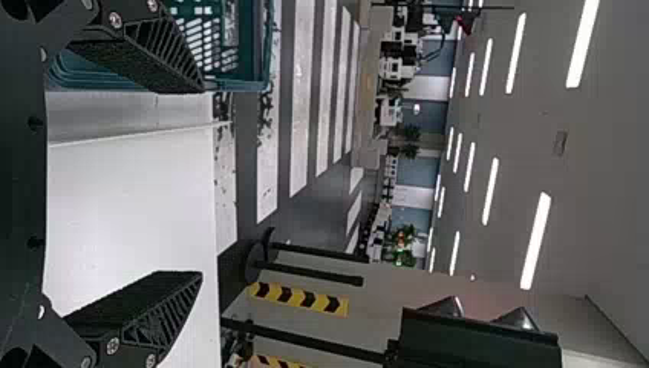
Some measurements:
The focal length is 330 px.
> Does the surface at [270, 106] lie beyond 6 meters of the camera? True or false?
false
